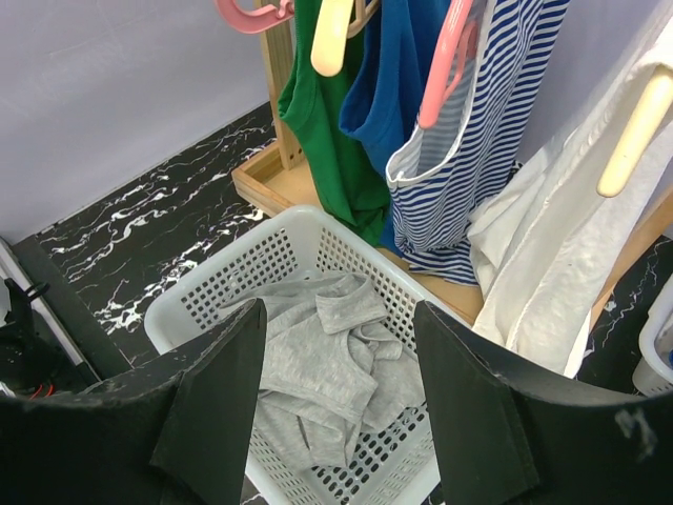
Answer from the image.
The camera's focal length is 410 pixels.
How far do I shift left or right to line up with the plain blue garment near (382, 104) (cm)? Reply in plain English.

Around 4 centimetres to the right.

Depth to the striped cloth near (452, 165), please. In cm, please. Reply in plain English.

Close to 33 centimetres.

How much more must the gripper move forward for its fingers to be level with the grey cloth near (340, 378) (cm)? Reply in plain English.

11 centimetres forward.

From the tips of the fingers, how far forward along the approach axis is the plain blue garment near (382, 104) (cm)? Reply in plain English.

29 centimetres forward.

Which way must you shift to be aligned with the striped cloth near (452, 165): left or right? Reply in plain English.

Should be right.

